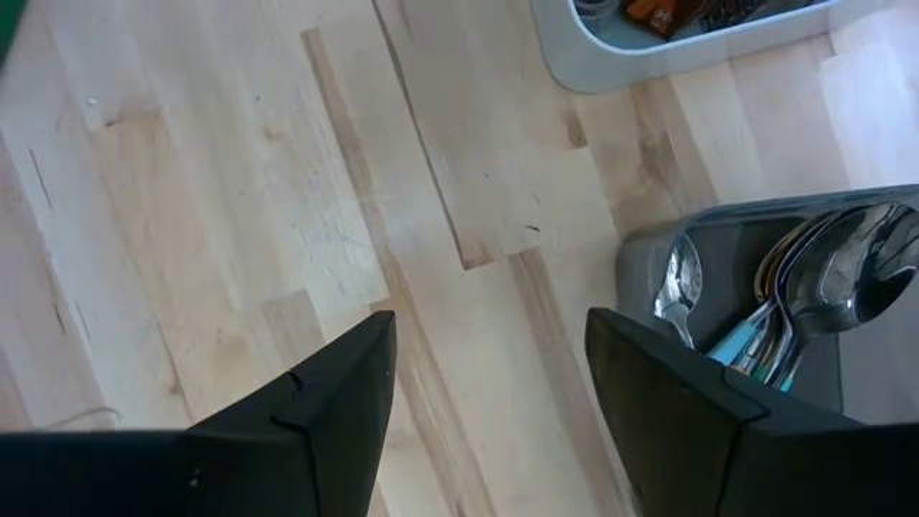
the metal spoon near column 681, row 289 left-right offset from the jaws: Right 10.5 cm.
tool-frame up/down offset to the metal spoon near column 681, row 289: Down 4.6 cm.
